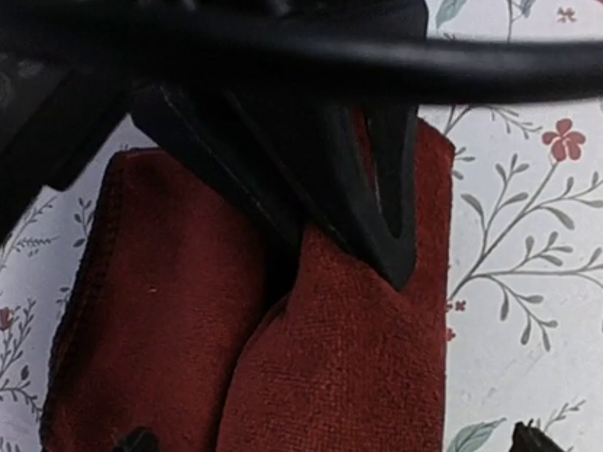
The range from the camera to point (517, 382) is 0.145 meters.
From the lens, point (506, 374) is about 0.147 meters away.
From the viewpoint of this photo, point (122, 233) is 0.184 meters away.
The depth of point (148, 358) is 0.159 meters.
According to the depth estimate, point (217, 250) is 0.165 meters from the camera.
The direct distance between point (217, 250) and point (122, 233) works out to 0.046 meters.
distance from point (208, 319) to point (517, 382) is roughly 0.102 meters
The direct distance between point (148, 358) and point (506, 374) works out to 0.118 meters.
